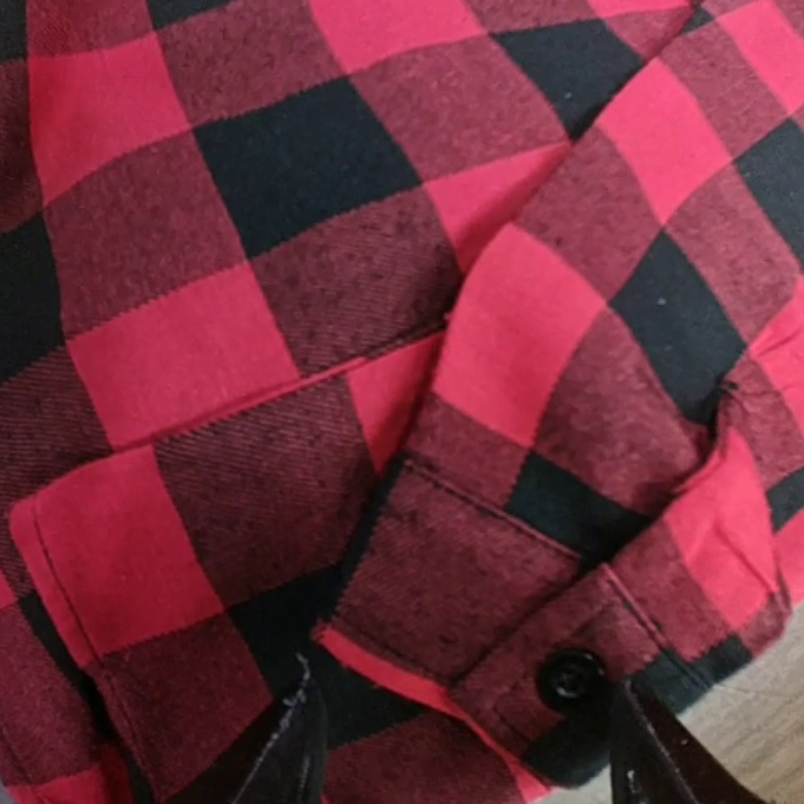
Query: In this wrist-cam shot, is the buttoned cuff near (582, 672) right of the fingers?
Result: yep
